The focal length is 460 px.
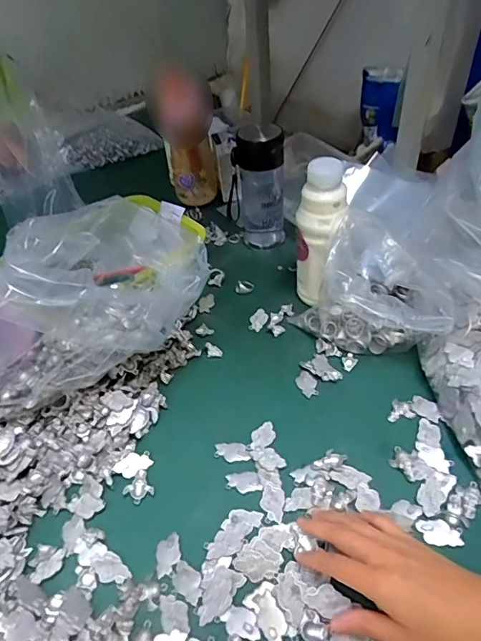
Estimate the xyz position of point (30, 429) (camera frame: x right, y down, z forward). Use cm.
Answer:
(-22.1, 11.5, 48.4)

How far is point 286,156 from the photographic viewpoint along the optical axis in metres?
0.895

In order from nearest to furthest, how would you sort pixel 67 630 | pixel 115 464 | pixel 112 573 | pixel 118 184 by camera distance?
pixel 67 630 < pixel 112 573 < pixel 115 464 < pixel 118 184

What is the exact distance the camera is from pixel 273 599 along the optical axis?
1.228 feet

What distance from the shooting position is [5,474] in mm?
448

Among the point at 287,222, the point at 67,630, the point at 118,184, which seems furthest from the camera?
the point at 118,184

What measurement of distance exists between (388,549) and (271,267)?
0.448 metres

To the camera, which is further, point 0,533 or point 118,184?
point 118,184

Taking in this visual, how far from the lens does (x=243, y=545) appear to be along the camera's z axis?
41.1cm

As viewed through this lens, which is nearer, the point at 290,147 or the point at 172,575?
the point at 172,575

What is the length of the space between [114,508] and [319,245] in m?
0.370

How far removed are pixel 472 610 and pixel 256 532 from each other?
179 mm

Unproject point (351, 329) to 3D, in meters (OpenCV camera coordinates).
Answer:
(0.137, 0.011, 0.570)

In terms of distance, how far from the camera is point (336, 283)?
0.534m

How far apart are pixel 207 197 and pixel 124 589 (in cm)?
63.8

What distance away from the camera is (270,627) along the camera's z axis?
0.366 meters

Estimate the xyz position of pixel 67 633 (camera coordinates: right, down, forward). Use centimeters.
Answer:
(-13.7, 24.9, 36.6)

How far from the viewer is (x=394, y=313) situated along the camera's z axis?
52.1cm

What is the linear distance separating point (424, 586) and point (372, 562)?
3.7cm

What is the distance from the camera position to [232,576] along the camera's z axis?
0.393m

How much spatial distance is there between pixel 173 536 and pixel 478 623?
25.0cm

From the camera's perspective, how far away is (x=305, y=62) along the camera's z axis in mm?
2346

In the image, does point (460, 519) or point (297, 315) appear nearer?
point (460, 519)
